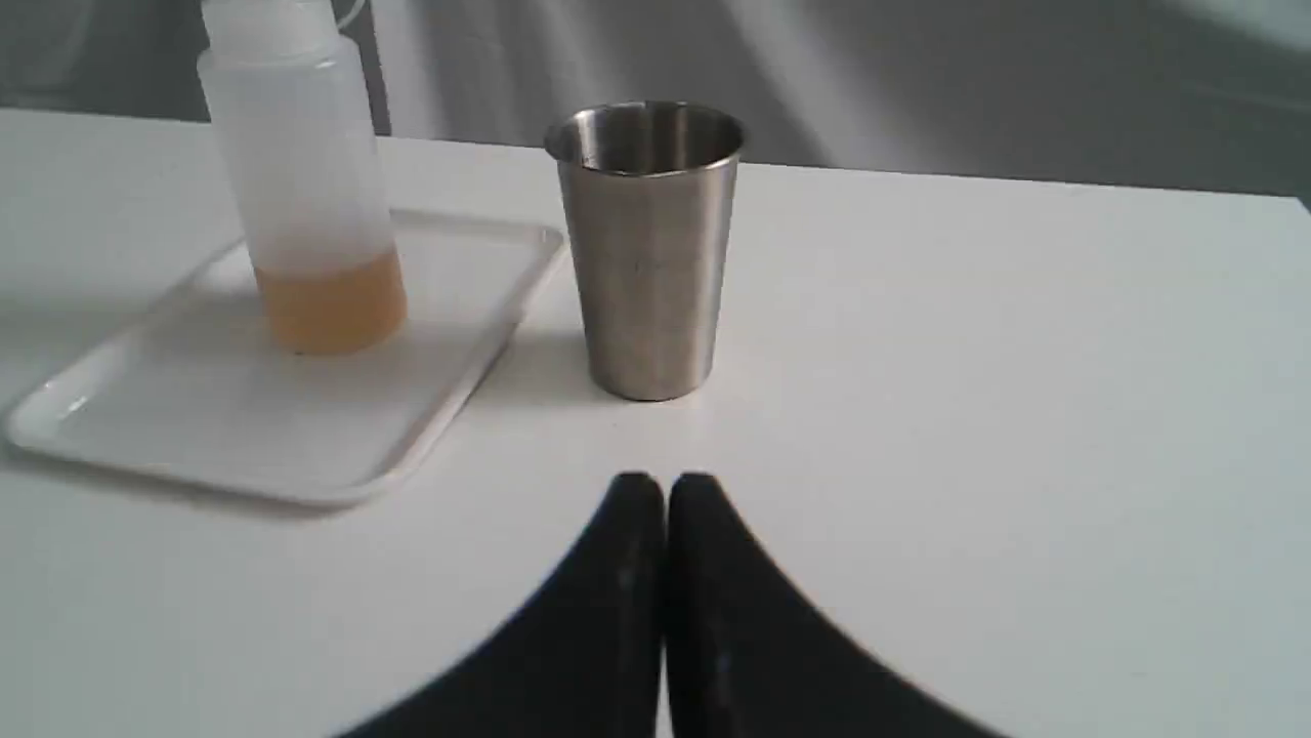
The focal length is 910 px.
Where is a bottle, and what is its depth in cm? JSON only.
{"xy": [280, 70], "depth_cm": 40.5}
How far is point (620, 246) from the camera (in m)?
0.412
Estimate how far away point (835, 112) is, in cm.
129.3
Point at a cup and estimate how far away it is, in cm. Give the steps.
Position in the image: (643, 155)
Edges: (608, 390), (650, 101)
Size in the image = √((650 - 608)² + (390 - 101)²) = 292 px
Physical size ≈ 14.7 cm
Depth = focal length × physical size / size in the image = 910 × 14.7 / 292 = 45.8 cm
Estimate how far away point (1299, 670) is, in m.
0.330
